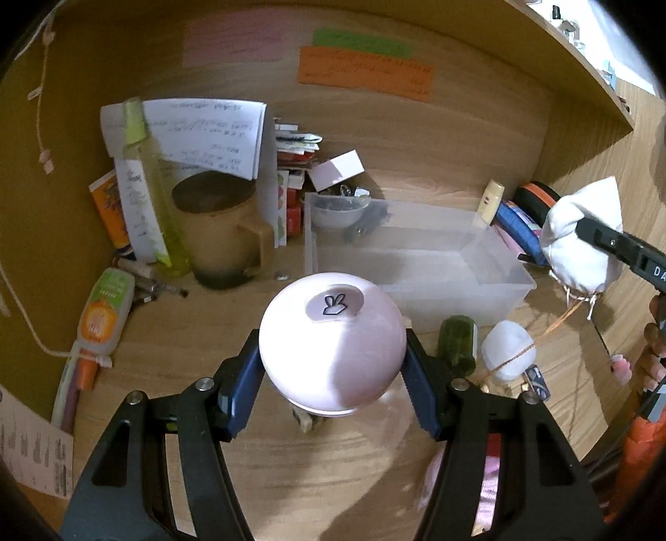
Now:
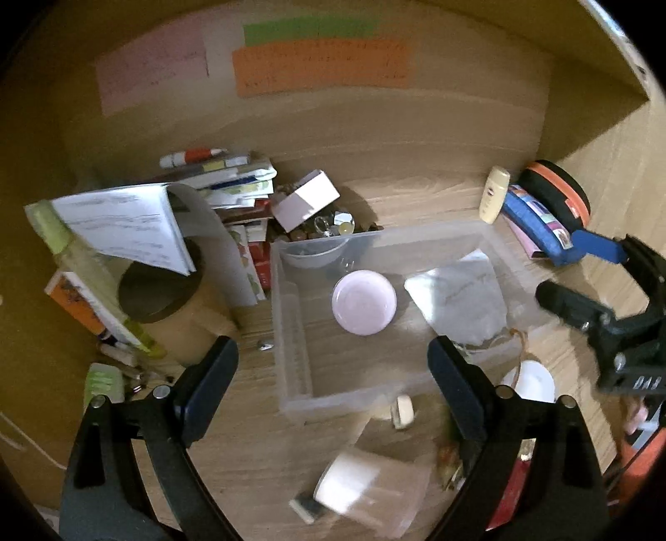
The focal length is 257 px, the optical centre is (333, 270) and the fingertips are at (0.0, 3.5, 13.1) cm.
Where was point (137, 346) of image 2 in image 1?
[161, 257]
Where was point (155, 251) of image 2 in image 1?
[228, 156]
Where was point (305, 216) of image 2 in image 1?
[334, 180]
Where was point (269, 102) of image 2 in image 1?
[320, 91]
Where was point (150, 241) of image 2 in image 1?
[230, 146]
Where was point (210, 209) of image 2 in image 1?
[274, 143]
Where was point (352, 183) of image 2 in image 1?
[372, 172]
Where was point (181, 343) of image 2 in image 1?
[217, 245]
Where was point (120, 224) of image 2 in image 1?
[207, 128]
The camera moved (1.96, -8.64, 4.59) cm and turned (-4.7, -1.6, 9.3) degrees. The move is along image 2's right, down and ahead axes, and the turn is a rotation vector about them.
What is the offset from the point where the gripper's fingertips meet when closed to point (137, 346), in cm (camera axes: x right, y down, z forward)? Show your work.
Same point in image 1: (161, 257)
Lens distortion: too large to triangulate
Depth: about 21.1 cm
Right of the camera: about -21.6 cm
Down from the camera: about 8.3 cm
From the fingertips = (right, down, depth) - fingertips = (-21.6, 8.3, 21.1) - (0.0, 3.5, 13.1) = (-21.6, 4.8, 8.0) cm
Would closing now pinch that exact spot? no
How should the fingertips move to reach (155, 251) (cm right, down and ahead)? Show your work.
Same point in image 1: (228, 156)
Lens distortion: too large to triangulate
Depth: about 14.2 cm
Right of the camera: about -12.0 cm
Down from the camera: about -1.2 cm
From the fingertips = (right, down, depth) - fingertips = (-12.0, -1.2, 14.2) - (0.0, 3.5, 13.1) = (-12.0, -4.7, 1.1) cm
Would closing now pinch that exact spot? no
